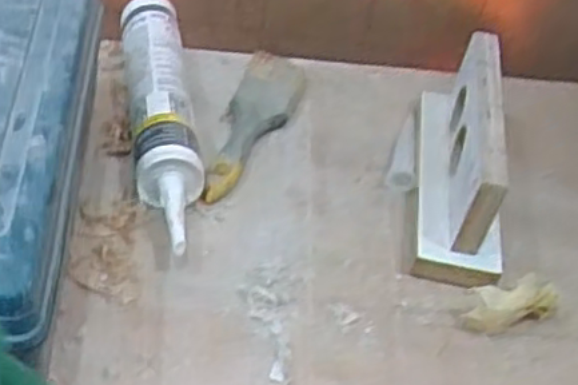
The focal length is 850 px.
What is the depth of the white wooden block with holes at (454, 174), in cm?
62.9
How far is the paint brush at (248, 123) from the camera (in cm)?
68.8
